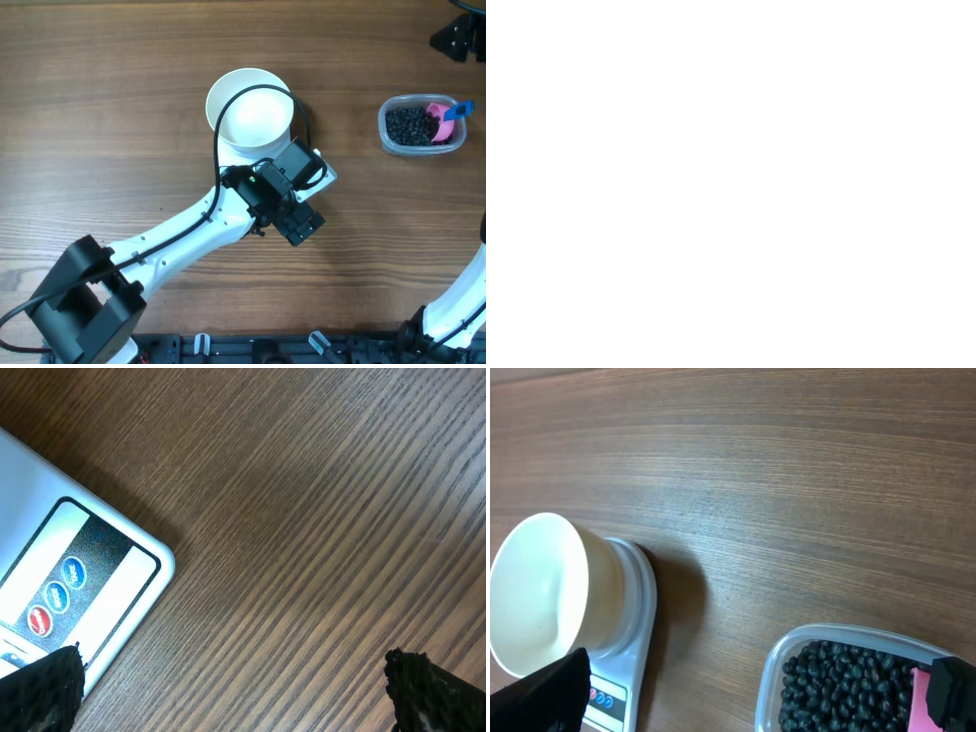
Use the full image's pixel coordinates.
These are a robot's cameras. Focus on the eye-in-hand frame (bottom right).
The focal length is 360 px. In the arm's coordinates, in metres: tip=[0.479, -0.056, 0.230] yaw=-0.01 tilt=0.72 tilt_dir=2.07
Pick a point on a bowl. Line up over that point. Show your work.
Bowl: pixel (535, 592)
Spot straight below the gripper: (863, 634)
Error right in the image ≈ -0.379 m
Error up in the image ≈ 0.033 m
Image right, in the arm's axes = (cos(yaw), sin(yaw)) = (cos(-0.01), sin(-0.01)) = (1.000, -0.010)
Image up, in the arm's axes = (-sin(yaw), cos(yaw)) = (0.010, 1.000)
Move = error right × image right + error up × image up = -0.379 × (1.000, -0.010) + 0.033 × (0.010, 1.000) = (-0.379, 0.037) m
Goal = tip + move = (0.479, -0.056) + (-0.379, 0.037) = (0.100, -0.019) m
Distance to move = √((-0.379)² + 0.037²) = 0.381 m
Lined up before moving (within 0.02 m)? 0.381 ≥ 0.02, so no
